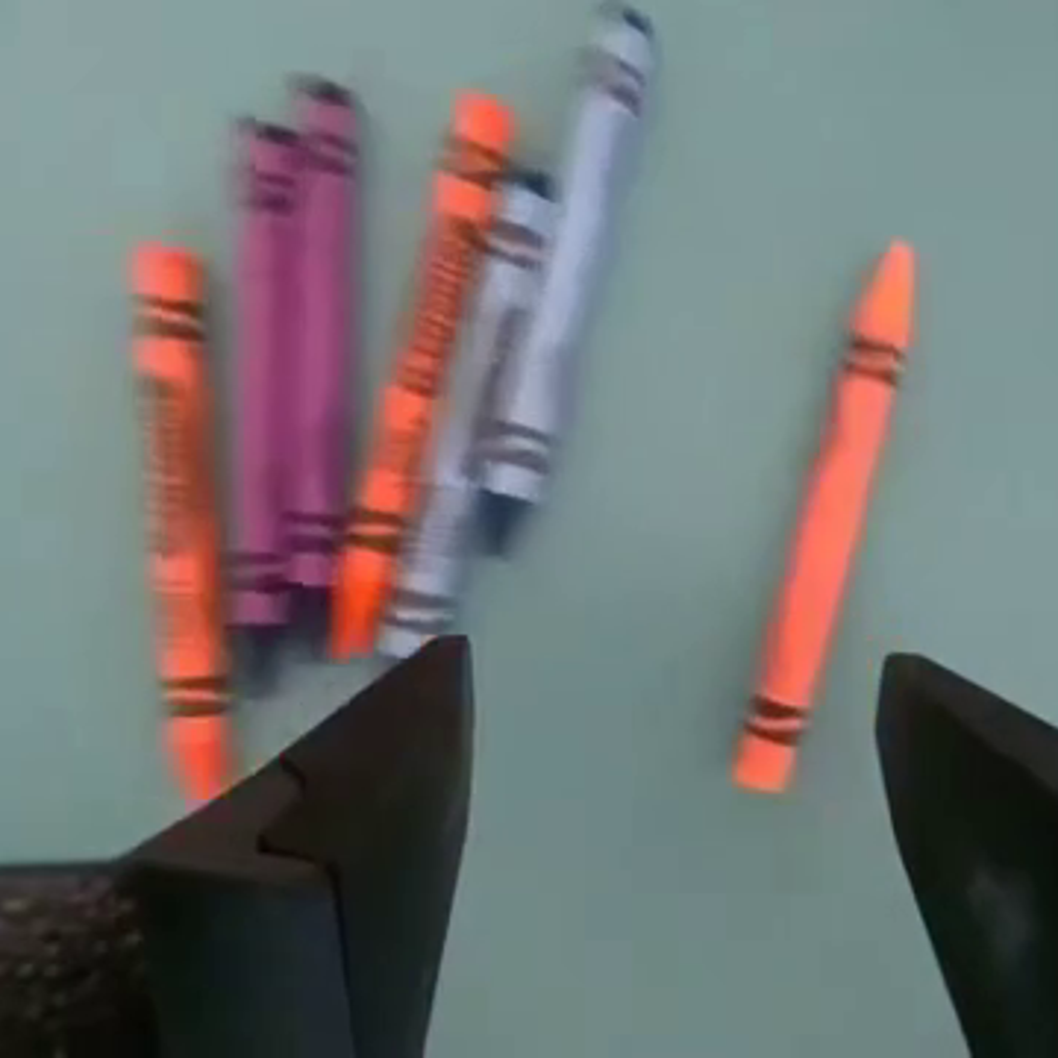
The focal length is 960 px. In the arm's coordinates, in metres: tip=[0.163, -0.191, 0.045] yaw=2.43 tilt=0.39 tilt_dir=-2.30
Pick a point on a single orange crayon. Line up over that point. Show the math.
Single orange crayon: at (824, 530)
Going straight down, the gripper lands at: (671, 661)
Gap right in the image ~ 0.021 m
Gap up in the image ~ 0.018 m
Image right, in the arm's axes = (cos(yaw), sin(yaw)) = (cos(2.43), sin(2.43)) = (-0.757, 0.653)
Image up, in the arm's axes = (-sin(yaw), cos(yaw)) = (-0.653, -0.757)
Move = gap right * image right + gap up * image up = 0.021 * (-0.757, 0.653) + 0.018 * (-0.653, -0.757) = (-0.028, 0.000) m
New position = tip + move = (0.163, -0.191) + (-0.028, 0.000) = (0.135, -0.191) m
Length of the move = sqrt((-0.028)**2 + 0.000**2) = 0.028 m
Lined up already (within 0.02 m)? 0.028 >= 0.02, so no
